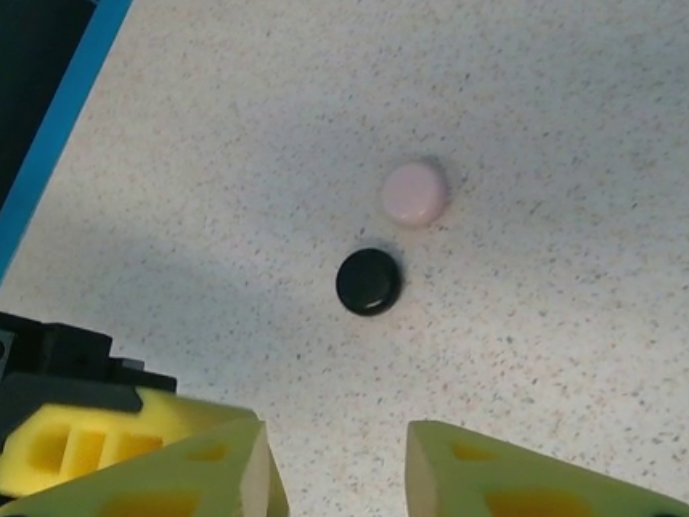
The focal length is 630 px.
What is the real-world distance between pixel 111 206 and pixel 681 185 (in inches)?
19.44

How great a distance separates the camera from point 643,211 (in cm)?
39.1

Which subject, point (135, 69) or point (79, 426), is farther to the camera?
point (135, 69)

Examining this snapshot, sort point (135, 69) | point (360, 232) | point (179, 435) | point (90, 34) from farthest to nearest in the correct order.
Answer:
point (90, 34) → point (135, 69) → point (360, 232) → point (179, 435)

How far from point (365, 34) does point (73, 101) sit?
379mm

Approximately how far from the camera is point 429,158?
46.8 cm

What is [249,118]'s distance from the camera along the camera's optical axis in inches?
22.14

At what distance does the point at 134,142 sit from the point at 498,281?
40.0 centimetres

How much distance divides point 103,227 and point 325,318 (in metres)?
0.275

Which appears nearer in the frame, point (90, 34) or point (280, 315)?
point (280, 315)

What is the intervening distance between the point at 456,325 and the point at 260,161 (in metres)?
0.228

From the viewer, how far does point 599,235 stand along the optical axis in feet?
1.308

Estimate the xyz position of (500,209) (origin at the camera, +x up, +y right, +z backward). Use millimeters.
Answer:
(34, 106, -433)

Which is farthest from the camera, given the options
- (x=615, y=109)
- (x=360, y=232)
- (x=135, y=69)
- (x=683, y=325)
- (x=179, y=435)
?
(x=135, y=69)

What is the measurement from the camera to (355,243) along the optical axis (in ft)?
1.566

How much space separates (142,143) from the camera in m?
0.621

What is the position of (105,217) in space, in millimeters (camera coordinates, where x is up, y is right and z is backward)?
(41, -238, -616)

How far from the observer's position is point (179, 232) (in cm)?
56.4

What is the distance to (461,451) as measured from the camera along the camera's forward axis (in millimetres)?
82

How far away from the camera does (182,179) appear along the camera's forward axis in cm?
58.1

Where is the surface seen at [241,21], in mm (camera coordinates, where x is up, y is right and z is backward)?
(233, -101, -602)

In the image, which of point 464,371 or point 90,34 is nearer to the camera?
point 464,371

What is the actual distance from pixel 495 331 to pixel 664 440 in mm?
111
